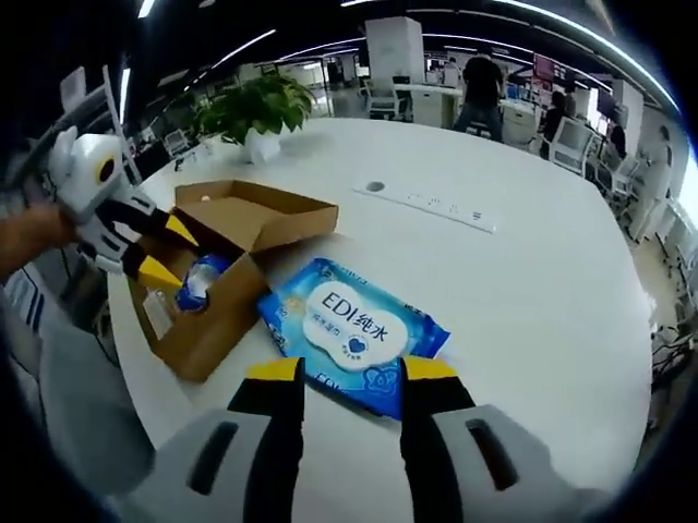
Report the depth value at the round grommet @ (376, 186).
46.2 centimeters
Range to the open cardboard shoe box @ (224, 283)?
20.8 centimeters
how much farther is the flush power strip @ (436, 205) compared to the surface at (509, 379)
22.1 centimeters
By what amount is the lid @ (256, 213) deeper than the white round table @ (545, 294)?
14.3 centimeters
What's the depth of the surface at (531, 233) in this frame?
31.9 centimeters
Which is closer to the camera if you compare the surface at (314, 398) and the potted plant @ (256, 109)?
the surface at (314, 398)
